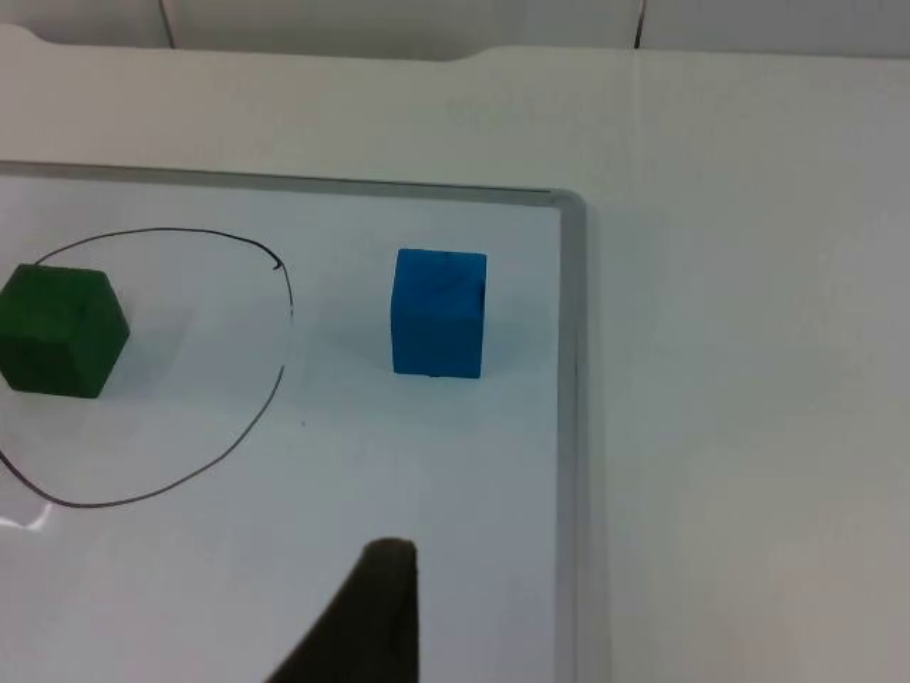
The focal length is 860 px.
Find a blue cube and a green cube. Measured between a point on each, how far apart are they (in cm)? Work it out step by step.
Blue cube: at (438, 315), depth: about 44.2 cm
Green cube: at (61, 332), depth: about 43.4 cm
Difference across the image: about 18.7 cm
Depth difference = 44.2 - 43.4 = 0.8 cm
Straight-line distance = sqrt(difference across the image^2 + depth difference^2) = sqrt(18.7^2 + 0.8^2) = 18.7 cm
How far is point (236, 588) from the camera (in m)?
0.395
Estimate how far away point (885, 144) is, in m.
0.626
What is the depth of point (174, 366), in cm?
48.2
